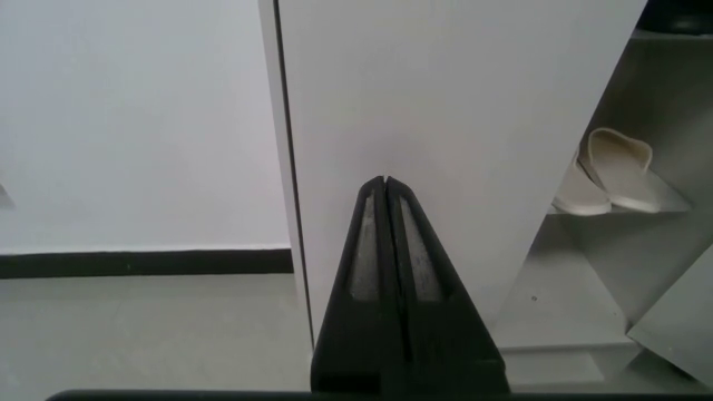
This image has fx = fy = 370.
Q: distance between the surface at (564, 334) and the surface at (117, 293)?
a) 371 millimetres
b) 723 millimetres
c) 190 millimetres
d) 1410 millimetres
b
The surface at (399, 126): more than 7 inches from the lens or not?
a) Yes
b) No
a
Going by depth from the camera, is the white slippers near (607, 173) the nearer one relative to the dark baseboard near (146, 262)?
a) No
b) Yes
b
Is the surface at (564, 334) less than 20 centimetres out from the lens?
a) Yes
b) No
b
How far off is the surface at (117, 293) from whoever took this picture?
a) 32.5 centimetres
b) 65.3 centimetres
b
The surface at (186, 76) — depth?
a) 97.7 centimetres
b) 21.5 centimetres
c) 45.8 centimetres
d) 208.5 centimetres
c
